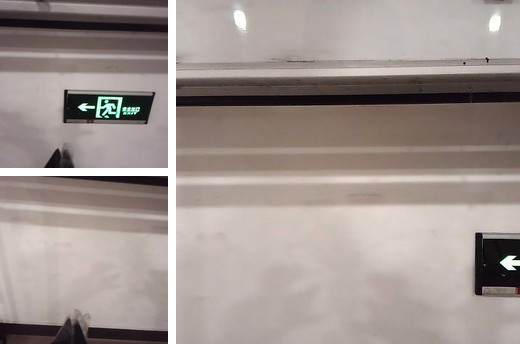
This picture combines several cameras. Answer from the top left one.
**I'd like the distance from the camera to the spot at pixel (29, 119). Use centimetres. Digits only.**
34.7

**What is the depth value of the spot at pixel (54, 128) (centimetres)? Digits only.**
35.9

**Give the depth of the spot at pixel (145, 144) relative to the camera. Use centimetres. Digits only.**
39.5

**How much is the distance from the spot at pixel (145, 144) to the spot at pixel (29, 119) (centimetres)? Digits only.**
25.8

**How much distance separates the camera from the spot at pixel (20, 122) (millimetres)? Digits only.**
347

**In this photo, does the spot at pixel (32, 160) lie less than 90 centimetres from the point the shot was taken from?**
Yes

